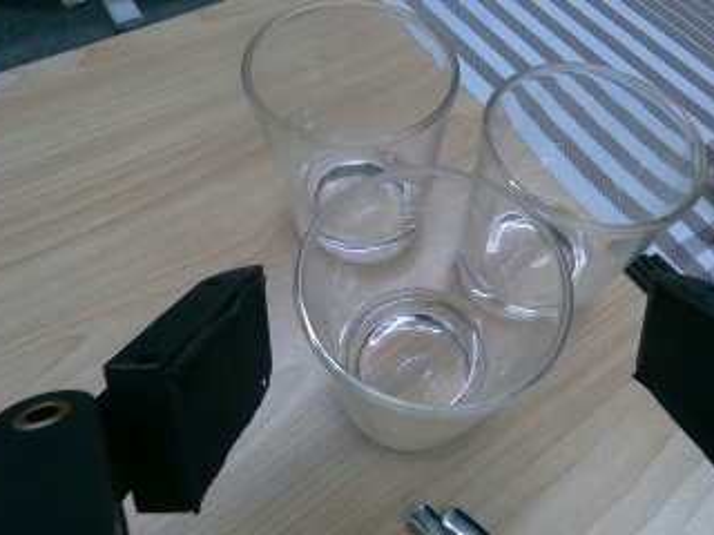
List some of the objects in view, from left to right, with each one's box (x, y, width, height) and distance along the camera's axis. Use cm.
clear drinking glass: [241, 2, 216, 234]; 21.5 cm
clear drinking glass: [475, 65, 232, 243]; 17.5 cm

